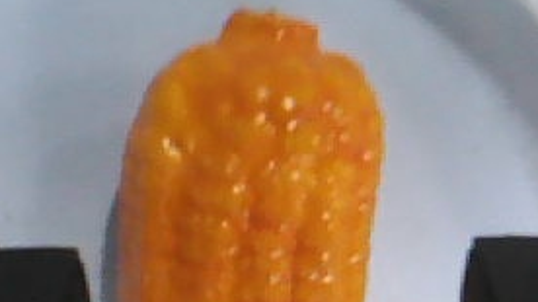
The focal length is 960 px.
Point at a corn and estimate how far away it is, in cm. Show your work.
Location: (254, 145)
Edge pixels: (119, 277), (365, 277)
Span in pixels = 365 - 119 = 246 px
True span: about 3.9 cm
Depth = focal length * true span / span in pixels = 960 * 3.9 / 246 = 15.2 cm
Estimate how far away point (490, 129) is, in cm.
19.6
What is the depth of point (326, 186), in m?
0.144
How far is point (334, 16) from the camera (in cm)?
19.3
